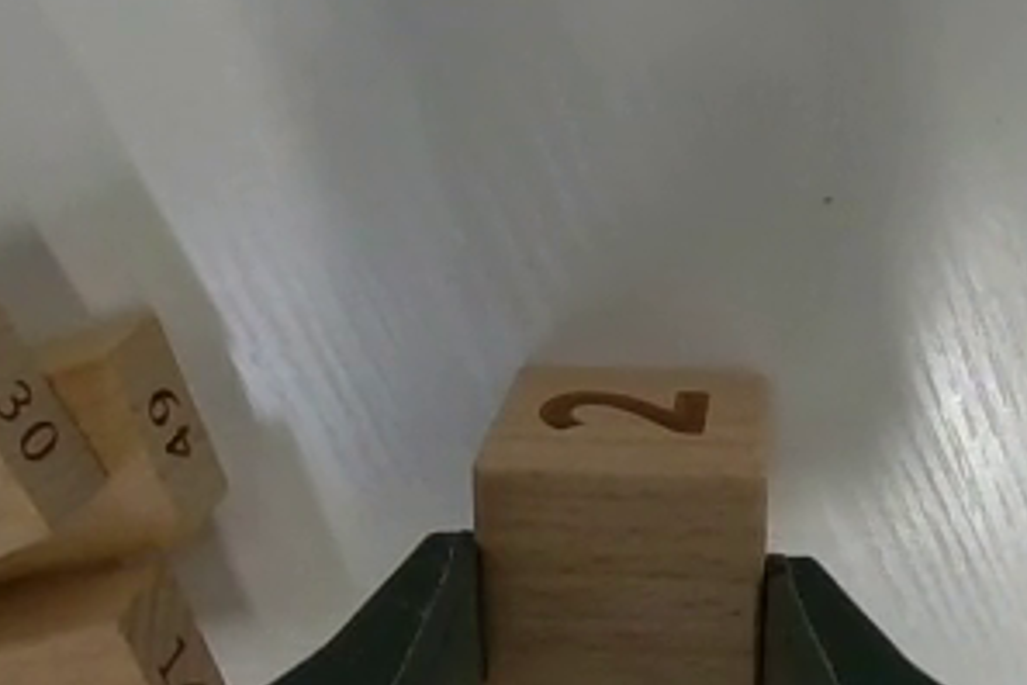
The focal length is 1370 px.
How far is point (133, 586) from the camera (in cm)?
15.6
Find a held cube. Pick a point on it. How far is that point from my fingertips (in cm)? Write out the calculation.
Where the fingertips would meet: pixel (614, 581), depth ≈ 14.9 cm
Held cube: pixel (620, 482), depth ≈ 13.5 cm
Forward = object depth - fingertip depth = 13.5 - 14.9 = -1.4 cm
Right of the fingertips ≈ 0.1 cm
Down from the fingertips ≈ -1.2 cm
Distance = √(forward² + right² + down²) = √((-1.4)² + 0.1² + (-1.2)²) = 1.8 cm
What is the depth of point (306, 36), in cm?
15.1
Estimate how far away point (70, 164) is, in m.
0.158
